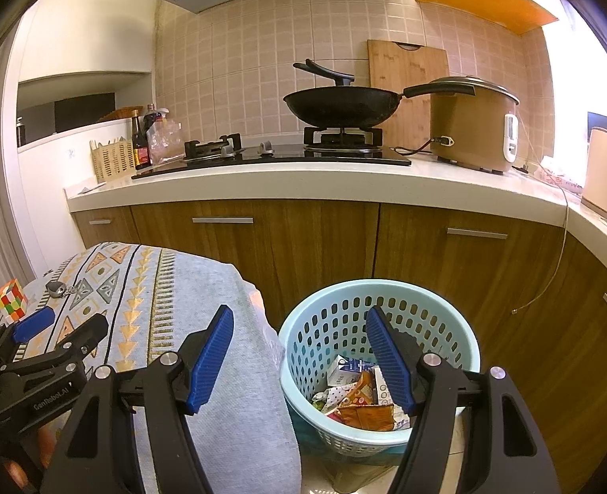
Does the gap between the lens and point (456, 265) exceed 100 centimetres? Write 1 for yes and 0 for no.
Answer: 0
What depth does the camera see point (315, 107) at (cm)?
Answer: Maybe 50.4 centimetres.
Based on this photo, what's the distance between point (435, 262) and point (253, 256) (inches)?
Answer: Straight line: 14.5 inches.
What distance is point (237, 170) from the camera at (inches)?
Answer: 16.6 inches from the camera.
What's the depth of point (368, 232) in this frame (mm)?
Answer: I'd estimate 427 millimetres.
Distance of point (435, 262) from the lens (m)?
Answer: About 0.424 metres from the camera.
